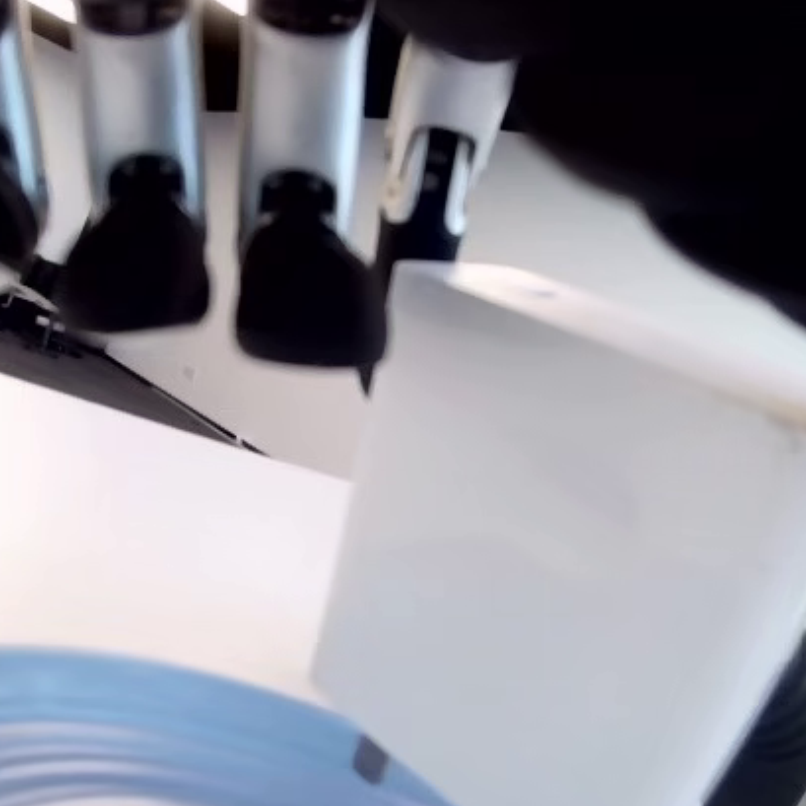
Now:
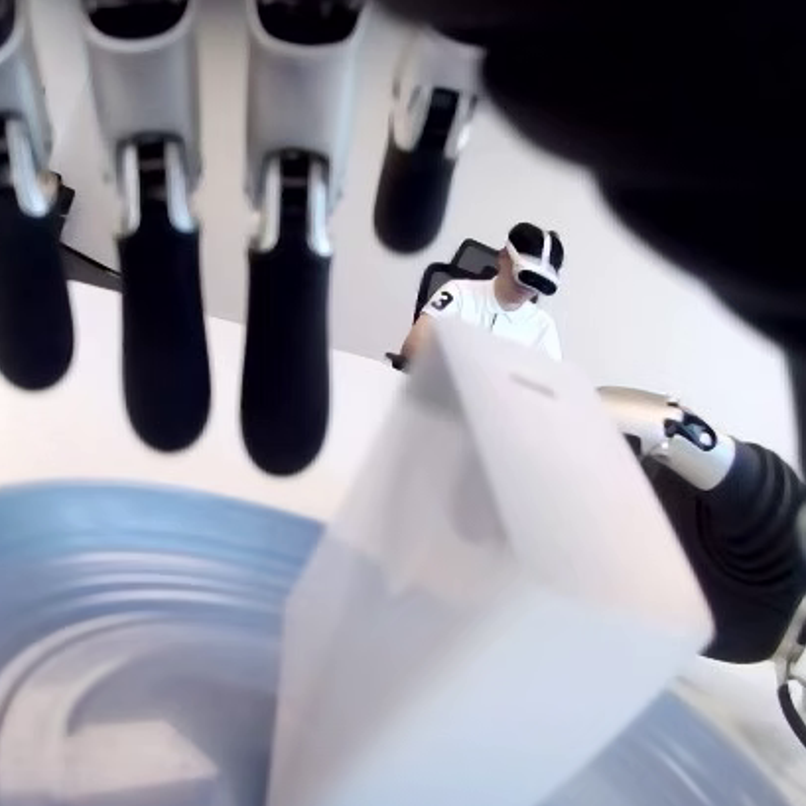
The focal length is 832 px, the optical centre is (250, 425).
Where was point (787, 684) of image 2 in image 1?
out of view
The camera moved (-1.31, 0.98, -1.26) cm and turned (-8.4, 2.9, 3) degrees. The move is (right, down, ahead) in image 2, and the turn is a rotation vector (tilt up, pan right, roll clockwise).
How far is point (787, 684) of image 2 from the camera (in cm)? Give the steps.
Match in image 1: out of view, so can't triangulate
Depth ≈ 18.3 cm
